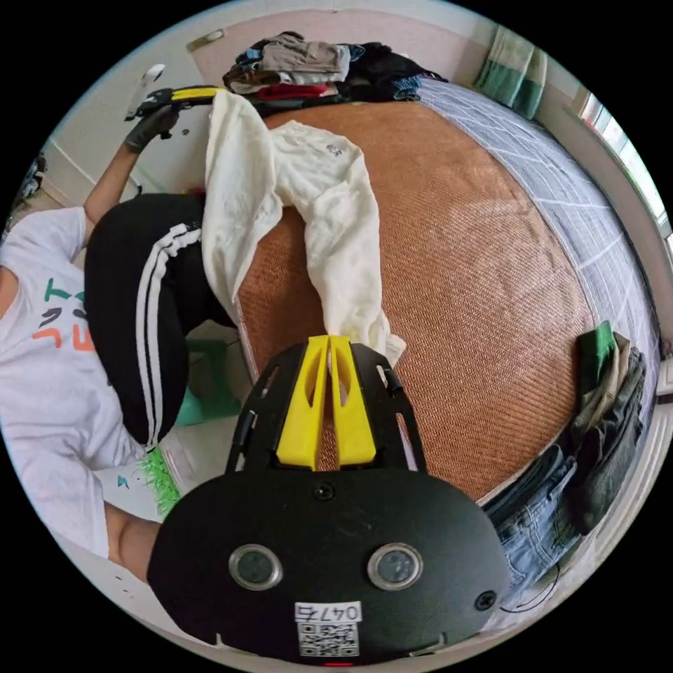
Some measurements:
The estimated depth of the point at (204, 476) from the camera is ninety centimetres.
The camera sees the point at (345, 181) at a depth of twenty-seven centimetres.
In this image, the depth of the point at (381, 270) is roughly twenty-seven centimetres.
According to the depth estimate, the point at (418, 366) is twenty-five centimetres from the camera.
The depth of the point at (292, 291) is twenty-eight centimetres.
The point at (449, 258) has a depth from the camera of twenty-seven centimetres.
